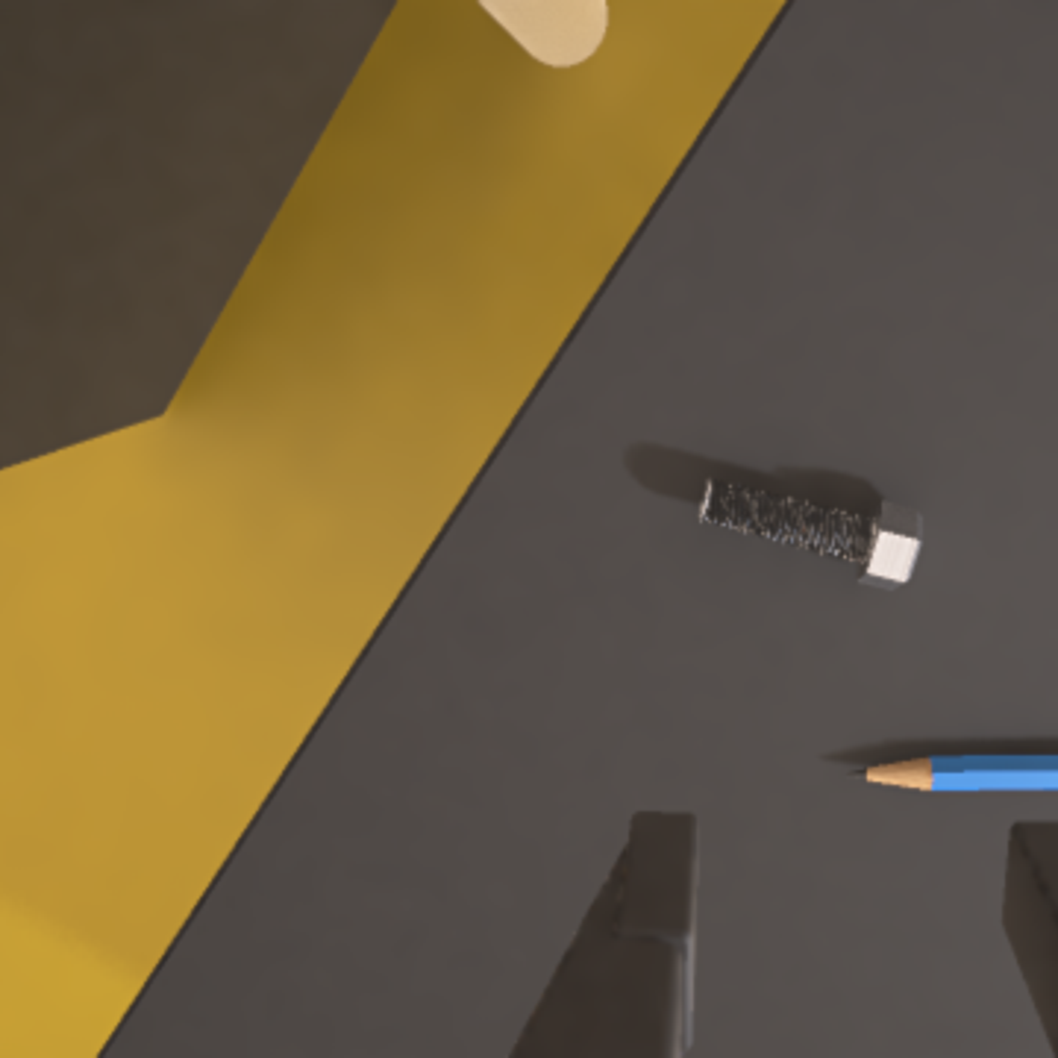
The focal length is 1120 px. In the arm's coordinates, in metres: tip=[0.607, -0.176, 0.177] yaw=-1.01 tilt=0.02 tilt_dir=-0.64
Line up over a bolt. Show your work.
Bolt: at (824, 527)
Going straight down, the gripper lands at: (774, 534)
Offset right in the picture ~ 0.012 m
Offset up in the picture ~ 0.002 m
Picture right, in the arm's axes = (cos(yaw), sin(yaw)) = (cos(-1.01), sin(-1.01)) = (0.532, -0.847)
Picture up, in the arm's axes = (-sin(yaw), cos(yaw)) = (0.847, 0.532)
Move = offset right * picture right + offset up * picture up = 0.012 * (0.532, -0.847) + 0.002 * (0.847, 0.532) = (0.008, -0.009) m
Goal = tip + move = (0.607, -0.176) + (0.008, -0.009) = (0.615, -0.185) m
Length of the move = sqrt(0.008**2 + (-0.009)**2) = 0.012 m
Lined up before the move (within 0.02 m)? 0.012 < 0.02, so yes
